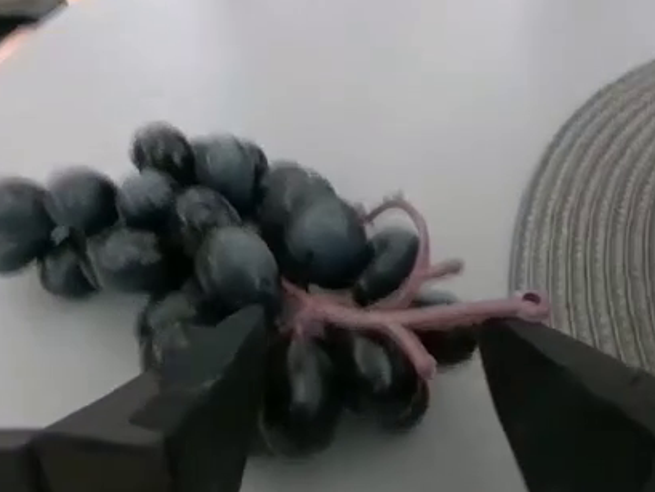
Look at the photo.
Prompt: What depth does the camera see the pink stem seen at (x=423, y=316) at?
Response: 0.11 m.

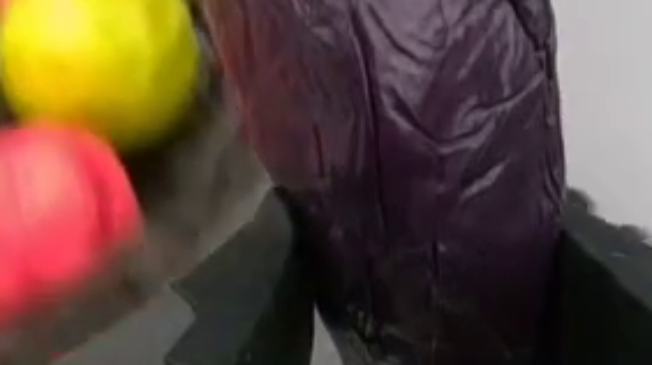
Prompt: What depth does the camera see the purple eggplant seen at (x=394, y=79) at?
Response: 0.08 m.

